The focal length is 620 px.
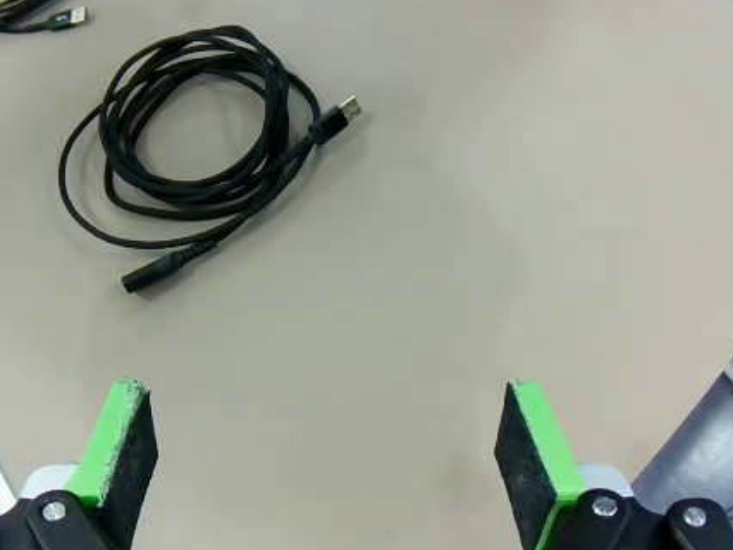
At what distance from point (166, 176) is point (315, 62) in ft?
0.398

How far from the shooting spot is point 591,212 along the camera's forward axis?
1.116ft

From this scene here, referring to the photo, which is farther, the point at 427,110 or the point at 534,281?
the point at 427,110

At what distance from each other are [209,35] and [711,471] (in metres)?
1.201

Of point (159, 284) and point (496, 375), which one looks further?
point (159, 284)

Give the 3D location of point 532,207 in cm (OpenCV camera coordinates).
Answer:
(9.3, -3.7, 34.3)

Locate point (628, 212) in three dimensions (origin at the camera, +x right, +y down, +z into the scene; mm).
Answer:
(151, -34, 339)

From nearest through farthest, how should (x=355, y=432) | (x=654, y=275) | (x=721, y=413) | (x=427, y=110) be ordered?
(x=355, y=432) < (x=654, y=275) < (x=427, y=110) < (x=721, y=413)

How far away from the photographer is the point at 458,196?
1.140ft

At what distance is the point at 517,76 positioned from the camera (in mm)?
378

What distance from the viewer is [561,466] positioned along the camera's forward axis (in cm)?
11.3

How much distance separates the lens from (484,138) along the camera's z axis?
1.185 feet

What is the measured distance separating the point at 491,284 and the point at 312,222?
0.339 ft

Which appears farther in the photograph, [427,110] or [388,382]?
[427,110]

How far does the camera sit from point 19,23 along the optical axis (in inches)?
17.00

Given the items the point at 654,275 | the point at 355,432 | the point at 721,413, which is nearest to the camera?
the point at 355,432

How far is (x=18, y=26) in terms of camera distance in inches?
16.58

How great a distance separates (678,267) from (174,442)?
0.288 meters

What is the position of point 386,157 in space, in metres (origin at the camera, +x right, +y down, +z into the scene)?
(0.012, -0.068, 0.360)

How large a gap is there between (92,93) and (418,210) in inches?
9.48

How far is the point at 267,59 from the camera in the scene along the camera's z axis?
35.5 cm

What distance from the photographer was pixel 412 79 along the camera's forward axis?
0.381 metres

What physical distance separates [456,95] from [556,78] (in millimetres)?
68
